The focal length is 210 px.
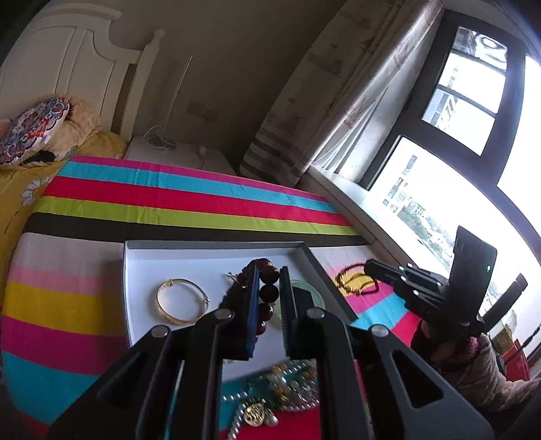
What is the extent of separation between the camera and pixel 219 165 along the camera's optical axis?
95.8 cm

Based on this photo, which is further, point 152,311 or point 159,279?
point 159,279

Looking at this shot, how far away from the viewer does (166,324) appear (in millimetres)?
184

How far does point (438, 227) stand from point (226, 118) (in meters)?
1.271

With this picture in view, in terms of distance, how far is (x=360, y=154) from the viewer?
963 mm

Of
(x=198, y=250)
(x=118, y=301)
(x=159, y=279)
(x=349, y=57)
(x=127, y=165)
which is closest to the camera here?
(x=118, y=301)

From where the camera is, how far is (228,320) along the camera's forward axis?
0.071 metres

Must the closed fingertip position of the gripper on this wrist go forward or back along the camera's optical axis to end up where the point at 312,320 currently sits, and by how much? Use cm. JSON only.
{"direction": "back", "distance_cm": 6.1}

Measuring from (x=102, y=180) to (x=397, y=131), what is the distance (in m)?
1.255

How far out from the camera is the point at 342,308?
297mm

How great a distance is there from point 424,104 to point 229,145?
3.803 feet

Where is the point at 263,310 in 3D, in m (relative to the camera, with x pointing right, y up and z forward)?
(-0.004, -0.051, 0.115)

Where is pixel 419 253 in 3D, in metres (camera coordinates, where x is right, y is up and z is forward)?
(0.536, -0.106, 0.607)

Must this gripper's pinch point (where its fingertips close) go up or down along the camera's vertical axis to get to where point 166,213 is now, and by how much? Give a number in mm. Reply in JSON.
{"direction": "up", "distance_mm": 52}

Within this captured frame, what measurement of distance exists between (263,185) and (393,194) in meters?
0.827

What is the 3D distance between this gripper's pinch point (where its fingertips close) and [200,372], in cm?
8.8

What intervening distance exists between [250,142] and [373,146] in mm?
726

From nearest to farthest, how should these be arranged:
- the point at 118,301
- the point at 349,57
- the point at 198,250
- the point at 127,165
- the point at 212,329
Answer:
the point at 212,329
the point at 118,301
the point at 198,250
the point at 127,165
the point at 349,57

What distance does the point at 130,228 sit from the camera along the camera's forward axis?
0.260 meters

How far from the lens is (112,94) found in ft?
2.100

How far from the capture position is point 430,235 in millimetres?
832

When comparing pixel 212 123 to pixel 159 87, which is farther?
pixel 212 123

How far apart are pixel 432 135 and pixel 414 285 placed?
1.001 metres

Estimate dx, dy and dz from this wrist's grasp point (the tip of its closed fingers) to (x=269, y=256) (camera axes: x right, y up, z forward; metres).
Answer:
(0.001, -0.021, 0.222)

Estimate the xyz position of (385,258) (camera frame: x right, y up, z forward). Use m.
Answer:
(0.358, -0.108, 0.572)

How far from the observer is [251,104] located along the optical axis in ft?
3.457
